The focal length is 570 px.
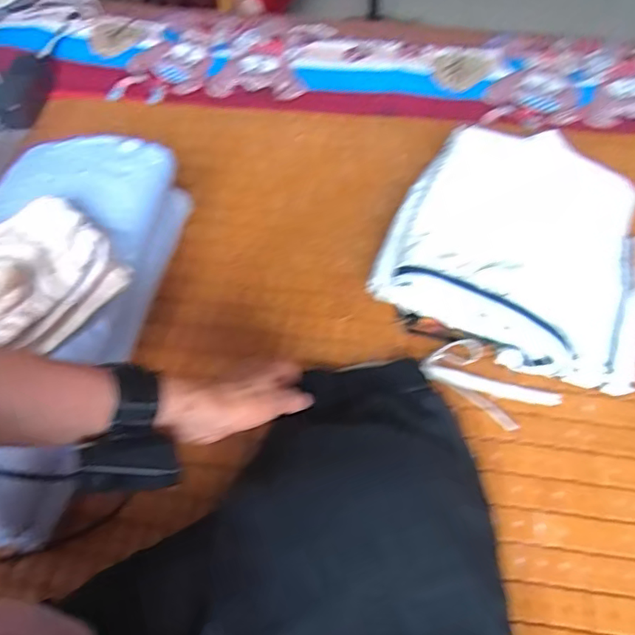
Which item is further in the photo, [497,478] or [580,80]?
[580,80]

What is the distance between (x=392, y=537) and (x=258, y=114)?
730 millimetres

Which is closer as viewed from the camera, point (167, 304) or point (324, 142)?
point (167, 304)

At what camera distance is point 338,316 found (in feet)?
2.351

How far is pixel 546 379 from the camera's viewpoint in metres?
0.647

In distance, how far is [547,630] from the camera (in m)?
0.502

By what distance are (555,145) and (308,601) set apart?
2.010 ft

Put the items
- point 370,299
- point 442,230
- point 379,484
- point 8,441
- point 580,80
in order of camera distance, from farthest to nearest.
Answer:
point 580,80 > point 370,299 > point 442,230 > point 379,484 > point 8,441

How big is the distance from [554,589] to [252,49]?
38.10 inches

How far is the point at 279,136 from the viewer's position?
0.912 metres

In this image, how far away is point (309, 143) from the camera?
0.902m

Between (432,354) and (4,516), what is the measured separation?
453 mm

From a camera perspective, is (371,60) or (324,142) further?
(371,60)

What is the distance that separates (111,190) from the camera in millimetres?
683

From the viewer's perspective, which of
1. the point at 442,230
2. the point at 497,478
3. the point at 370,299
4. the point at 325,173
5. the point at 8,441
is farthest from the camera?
the point at 325,173

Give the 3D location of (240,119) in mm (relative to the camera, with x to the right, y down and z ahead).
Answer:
(-124, -320, 942)

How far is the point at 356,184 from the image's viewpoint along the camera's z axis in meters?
0.840

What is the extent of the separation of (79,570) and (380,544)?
0.316m

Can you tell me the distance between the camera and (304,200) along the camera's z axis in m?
0.829

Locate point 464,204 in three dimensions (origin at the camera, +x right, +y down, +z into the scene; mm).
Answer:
(172, -131, 670)

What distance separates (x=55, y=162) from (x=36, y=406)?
1.451ft

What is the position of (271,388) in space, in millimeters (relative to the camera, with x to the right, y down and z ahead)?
(-40, 62, 498)

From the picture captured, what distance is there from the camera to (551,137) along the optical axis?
73.2 cm
